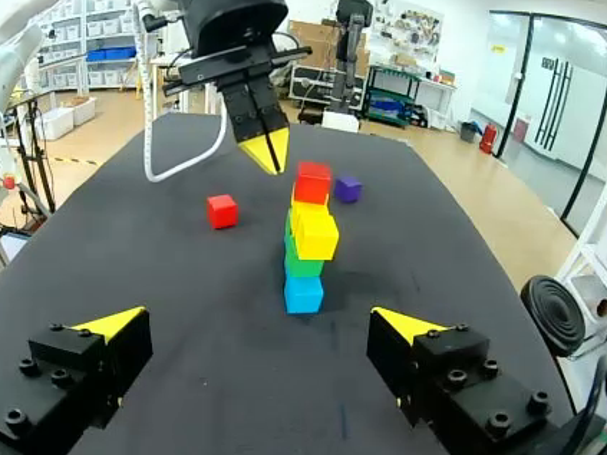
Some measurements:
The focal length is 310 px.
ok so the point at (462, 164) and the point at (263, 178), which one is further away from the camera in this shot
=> point at (462, 164)
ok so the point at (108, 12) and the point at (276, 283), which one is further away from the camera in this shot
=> point at (108, 12)
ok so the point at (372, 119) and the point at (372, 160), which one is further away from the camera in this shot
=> point at (372, 119)
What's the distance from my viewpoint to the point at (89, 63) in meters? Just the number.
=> 3.32
